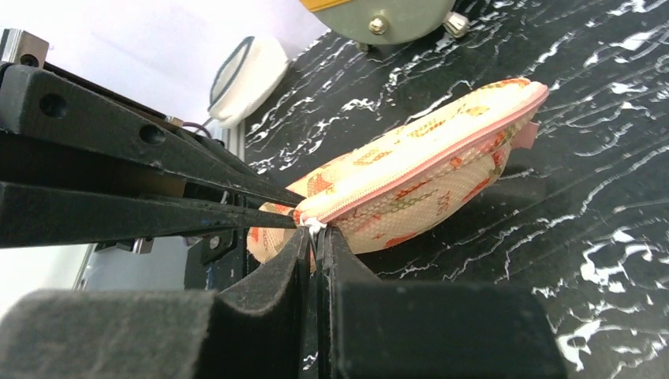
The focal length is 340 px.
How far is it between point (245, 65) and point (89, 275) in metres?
0.608

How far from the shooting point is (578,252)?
22.8 centimetres

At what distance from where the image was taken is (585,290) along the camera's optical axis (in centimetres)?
21.5

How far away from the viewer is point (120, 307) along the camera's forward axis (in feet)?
0.105

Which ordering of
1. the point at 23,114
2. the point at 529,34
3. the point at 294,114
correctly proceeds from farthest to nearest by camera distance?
the point at 294,114, the point at 529,34, the point at 23,114

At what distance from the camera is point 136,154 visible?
13.7cm

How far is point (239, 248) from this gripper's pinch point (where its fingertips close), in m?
0.348

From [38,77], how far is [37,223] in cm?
4.8

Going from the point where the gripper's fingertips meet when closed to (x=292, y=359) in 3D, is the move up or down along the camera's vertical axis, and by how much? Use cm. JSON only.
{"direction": "down", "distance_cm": 2.1}

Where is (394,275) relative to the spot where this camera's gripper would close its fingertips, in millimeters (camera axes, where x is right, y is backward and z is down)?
(61, -155, 56)

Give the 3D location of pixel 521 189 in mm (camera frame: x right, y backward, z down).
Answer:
(150, -272, -3)

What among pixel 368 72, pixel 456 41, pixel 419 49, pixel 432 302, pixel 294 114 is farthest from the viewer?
pixel 294 114

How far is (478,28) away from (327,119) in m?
0.218

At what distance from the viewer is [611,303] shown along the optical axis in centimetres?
20.5

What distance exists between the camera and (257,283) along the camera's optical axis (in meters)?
0.081

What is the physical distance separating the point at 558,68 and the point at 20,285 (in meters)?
1.226

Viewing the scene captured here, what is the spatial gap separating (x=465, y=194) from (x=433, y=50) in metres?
0.296

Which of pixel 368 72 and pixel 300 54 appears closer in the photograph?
pixel 368 72

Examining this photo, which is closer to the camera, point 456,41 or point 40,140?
point 40,140

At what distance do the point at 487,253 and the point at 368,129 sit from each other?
0.710 feet

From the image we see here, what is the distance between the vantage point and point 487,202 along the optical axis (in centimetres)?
28.4

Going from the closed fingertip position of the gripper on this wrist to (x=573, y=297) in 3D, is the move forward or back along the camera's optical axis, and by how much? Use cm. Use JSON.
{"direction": "forward", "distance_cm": 6.8}

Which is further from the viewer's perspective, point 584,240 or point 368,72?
point 368,72

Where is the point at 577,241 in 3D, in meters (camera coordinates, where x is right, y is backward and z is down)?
(0.165, -0.231, 0.033)

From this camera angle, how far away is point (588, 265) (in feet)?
0.725

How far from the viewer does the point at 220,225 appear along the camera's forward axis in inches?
6.33

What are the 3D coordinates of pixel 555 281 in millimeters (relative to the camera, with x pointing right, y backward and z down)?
(148, -228, 59)
